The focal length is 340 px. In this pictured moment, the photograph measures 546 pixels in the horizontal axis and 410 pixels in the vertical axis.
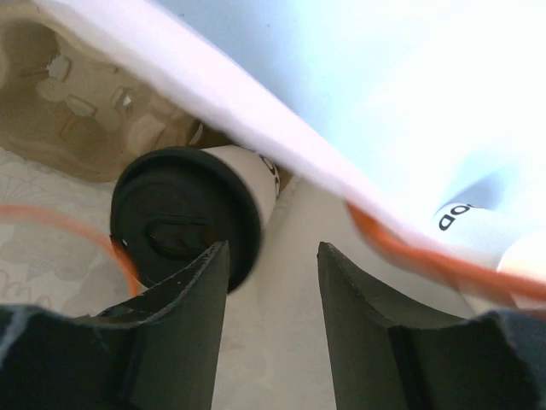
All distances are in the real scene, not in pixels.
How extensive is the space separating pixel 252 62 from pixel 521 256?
0.294 meters

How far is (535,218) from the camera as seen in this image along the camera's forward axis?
424 mm

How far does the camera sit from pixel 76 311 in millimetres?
324

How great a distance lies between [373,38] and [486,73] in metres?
0.137

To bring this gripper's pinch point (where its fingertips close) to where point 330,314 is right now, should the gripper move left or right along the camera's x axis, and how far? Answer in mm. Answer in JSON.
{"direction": "right", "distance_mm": 22}

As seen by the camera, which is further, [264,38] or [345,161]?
[345,161]

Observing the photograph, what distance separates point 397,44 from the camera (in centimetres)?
31.1

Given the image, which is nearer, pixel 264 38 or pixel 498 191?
pixel 264 38

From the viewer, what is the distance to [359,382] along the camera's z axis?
78 mm

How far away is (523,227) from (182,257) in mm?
294

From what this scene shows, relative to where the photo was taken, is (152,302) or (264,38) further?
(264,38)

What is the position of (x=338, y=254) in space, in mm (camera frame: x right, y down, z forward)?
(23, 18, 118)

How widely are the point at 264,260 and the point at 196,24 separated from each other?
0.762 feet

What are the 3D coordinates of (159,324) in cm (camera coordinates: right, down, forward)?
(-2.1, 2.3, 6.1)

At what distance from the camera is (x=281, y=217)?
34.4 centimetres

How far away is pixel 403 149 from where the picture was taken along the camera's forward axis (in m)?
0.349

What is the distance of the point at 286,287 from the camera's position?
1.224 ft

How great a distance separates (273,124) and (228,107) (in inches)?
1.74

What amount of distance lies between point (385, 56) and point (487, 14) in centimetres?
11.4

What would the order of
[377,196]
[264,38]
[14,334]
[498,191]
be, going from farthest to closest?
1. [498,191]
2. [377,196]
3. [264,38]
4. [14,334]

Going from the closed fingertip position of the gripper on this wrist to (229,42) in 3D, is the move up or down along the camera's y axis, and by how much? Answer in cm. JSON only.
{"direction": "up", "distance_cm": 15.2}

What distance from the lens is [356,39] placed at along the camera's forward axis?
0.301 meters

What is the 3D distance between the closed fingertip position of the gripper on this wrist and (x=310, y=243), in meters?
0.218

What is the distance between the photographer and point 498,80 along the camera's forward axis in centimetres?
34.7

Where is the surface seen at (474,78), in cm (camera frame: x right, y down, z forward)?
(20.9, -12.9, 33.9)

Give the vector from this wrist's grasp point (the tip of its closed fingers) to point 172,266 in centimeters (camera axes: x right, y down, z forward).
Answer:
(-5.5, 1.8, 3.6)

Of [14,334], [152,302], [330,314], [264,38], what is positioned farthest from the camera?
[264,38]
